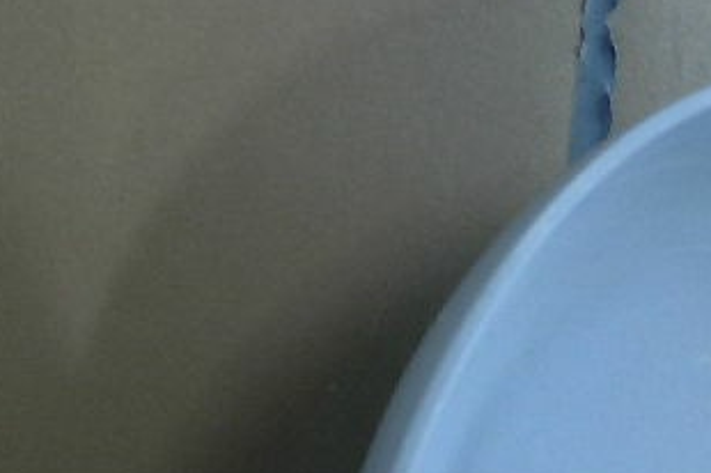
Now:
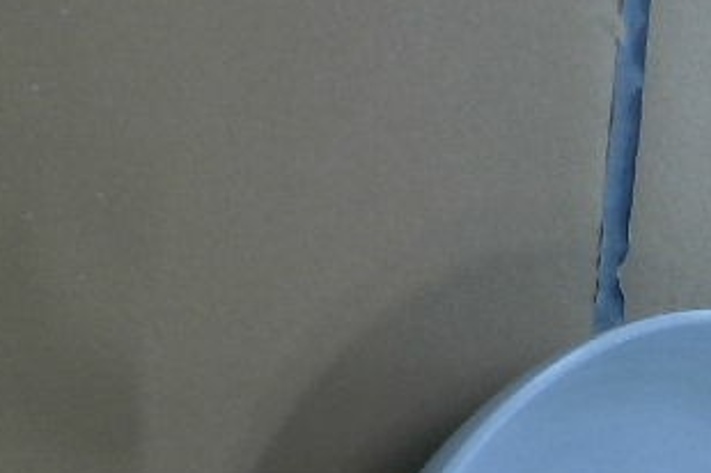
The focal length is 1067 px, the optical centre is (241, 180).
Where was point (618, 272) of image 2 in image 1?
[608, 19]
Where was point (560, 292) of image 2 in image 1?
[535, 41]
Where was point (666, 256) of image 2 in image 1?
[669, 3]
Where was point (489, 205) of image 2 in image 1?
out of view
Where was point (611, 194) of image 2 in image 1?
out of view
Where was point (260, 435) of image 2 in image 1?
[138, 202]
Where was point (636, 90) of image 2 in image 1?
out of view
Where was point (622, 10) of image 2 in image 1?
out of view
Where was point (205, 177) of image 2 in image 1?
out of view
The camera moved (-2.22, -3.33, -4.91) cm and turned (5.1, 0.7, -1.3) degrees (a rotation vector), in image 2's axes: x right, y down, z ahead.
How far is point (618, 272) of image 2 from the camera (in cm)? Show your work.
Match in image 1: (608, 19)
Lens distortion: small
With the camera's turn undone = (608, 19) rotated by (-5.1, -0.7, 1.3) degrees = (593, 124)
Disparity in y = 124 − 272 = -148 px
Pixels from centre = 124 − 180 = -56 px
Depth = (focal length × move down − pixels from centre × move ahead) ÷ disparity = (1067 × (-3.33) − (-56) × (-4.91)) ÷ (-148) = (-3553.11 − 274.96) ÷ (-148) = -3828.07 ÷ (-148) = 25.9 cm
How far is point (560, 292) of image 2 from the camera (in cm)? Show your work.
Match in image 1: (535, 41)
Lens distortion: small
With the camera's turn undone = (535, 41) rotated by (-5.1, -0.7, 1.3) degrees = (521, 143)
Disparity in y = 143 − 292 = -149 px
Pixels from centre = 143 − 180 = -37 px
Depth = (focal length × move down − pixels from centre × move ahead) ÷ disparity = (1067 × (-3.33) − (-37) × (-4.91)) ÷ (-149) = (-3553.11 − 181.67) ÷ (-149) = -3734.78 ÷ (-149) = 25.1 cm
